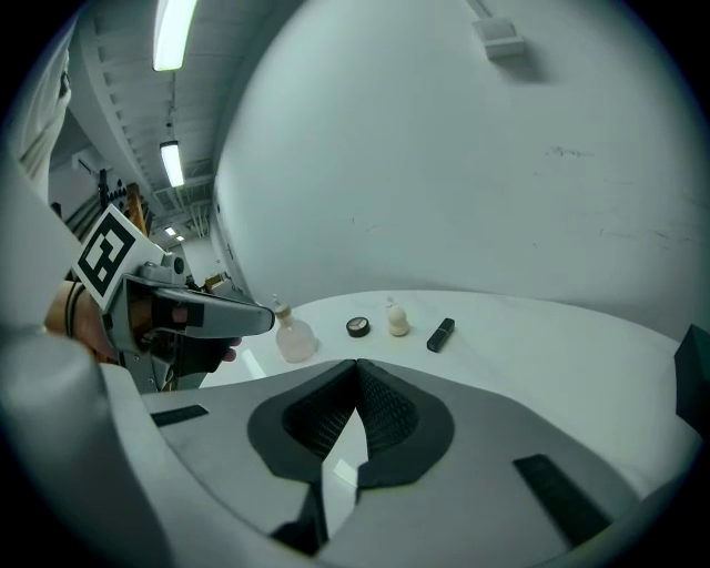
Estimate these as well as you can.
**Looking at this photo, is the point at x=243, y=180 farther from the camera than the point at x=468, y=304?
A: No
B: Yes**
B

**Looking at this photo, is the point at x=236, y=241 farther from the camera than the point at x=350, y=215?
A: Yes
B: No**
A

**Looking at this photo, is the point at x=406, y=212 farther from the camera than the point at x=311, y=354?
A: No
B: Yes**
B

**Compute the depth of the point at x=351, y=163 in camera coordinates.
A: 46.5 cm
B: 97.4 cm
C: 427.6 cm
D: 204.1 cm**
A

